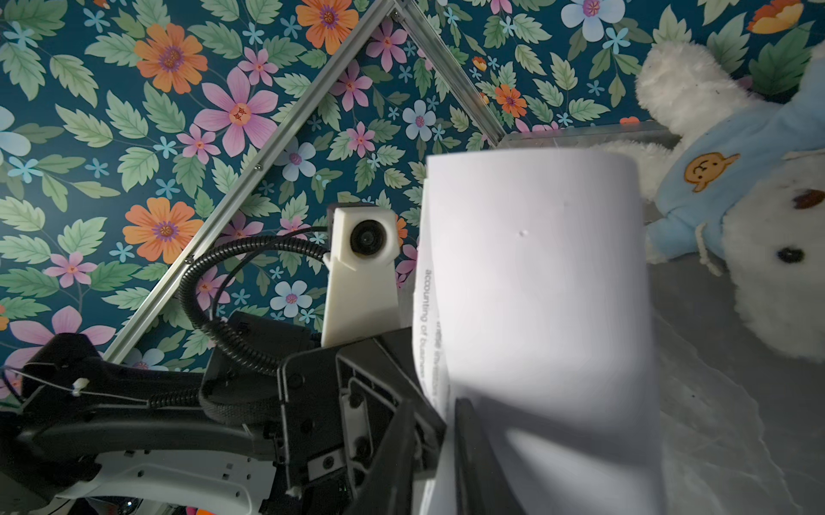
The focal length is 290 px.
If I want the fingers aimed exactly at the teddy bear, how do I shift them without going forward?
A) left by 259 millimetres, then up by 23 millimetres
B) left by 259 millimetres, then down by 23 millimetres
C) right by 259 millimetres, then down by 23 millimetres
D) right by 259 millimetres, then up by 23 millimetres
D) right by 259 millimetres, then up by 23 millimetres
vertical distance from gripper axis to the paper seen at <534, 231> (gripper frame)?
A) down by 60 millimetres
B) up by 60 millimetres
B) up by 60 millimetres
How far ahead along the tool axis is the teddy bear from the TCP?
A) 76 millimetres
B) 117 millimetres
C) 179 millimetres
C) 179 millimetres
What lateral offset separates the paper seen at <534, 231> from the gripper's fingertips?
A) left by 26 millimetres
B) right by 26 millimetres
B) right by 26 millimetres
